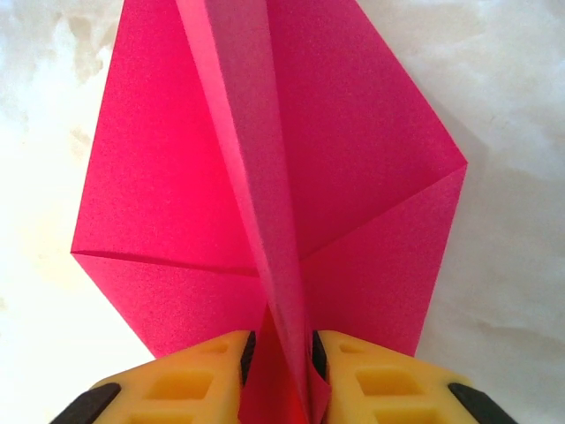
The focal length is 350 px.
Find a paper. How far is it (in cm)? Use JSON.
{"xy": [205, 214], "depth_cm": 10.2}
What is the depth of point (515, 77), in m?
0.080
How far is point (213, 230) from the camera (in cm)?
10.2
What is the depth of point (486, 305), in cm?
8.8
